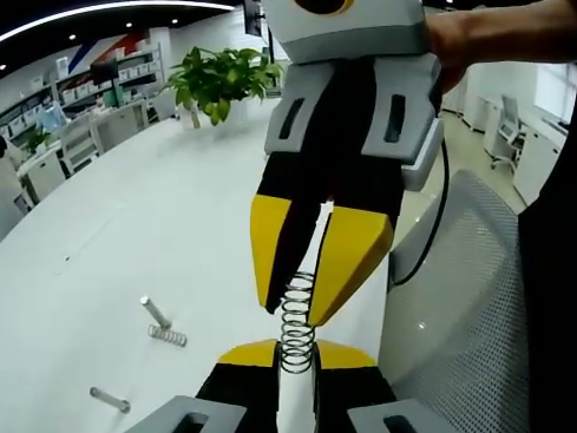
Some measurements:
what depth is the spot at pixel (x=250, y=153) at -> ~667 millimetres
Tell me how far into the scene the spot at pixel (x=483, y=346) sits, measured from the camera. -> ~145 millimetres
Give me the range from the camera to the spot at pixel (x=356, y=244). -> ~82 millimetres
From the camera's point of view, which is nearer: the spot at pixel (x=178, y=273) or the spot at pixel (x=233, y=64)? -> the spot at pixel (x=178, y=273)
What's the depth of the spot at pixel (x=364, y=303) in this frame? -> ~278 millimetres
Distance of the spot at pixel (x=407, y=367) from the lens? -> ~207 millimetres
